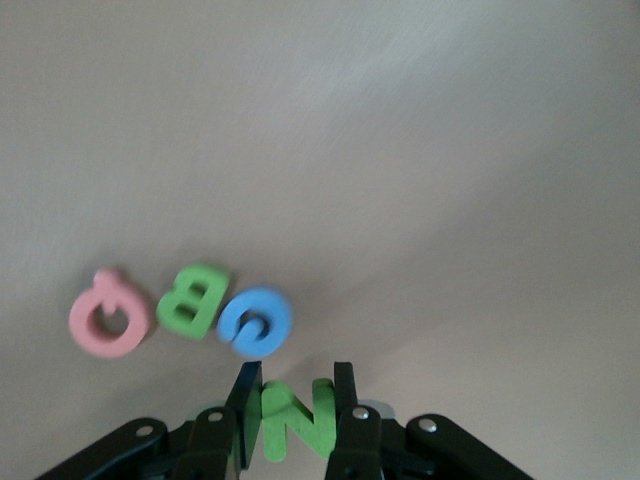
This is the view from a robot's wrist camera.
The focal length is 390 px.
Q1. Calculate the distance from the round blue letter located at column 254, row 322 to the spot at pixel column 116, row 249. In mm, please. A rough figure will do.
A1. 71

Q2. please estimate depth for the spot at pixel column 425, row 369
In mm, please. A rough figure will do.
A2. 201

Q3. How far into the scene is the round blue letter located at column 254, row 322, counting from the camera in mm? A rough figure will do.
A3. 180

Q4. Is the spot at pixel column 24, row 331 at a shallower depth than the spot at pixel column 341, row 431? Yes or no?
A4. No.

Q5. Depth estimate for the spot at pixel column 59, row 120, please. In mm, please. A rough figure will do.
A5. 166

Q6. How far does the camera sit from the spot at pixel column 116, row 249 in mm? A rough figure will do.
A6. 176

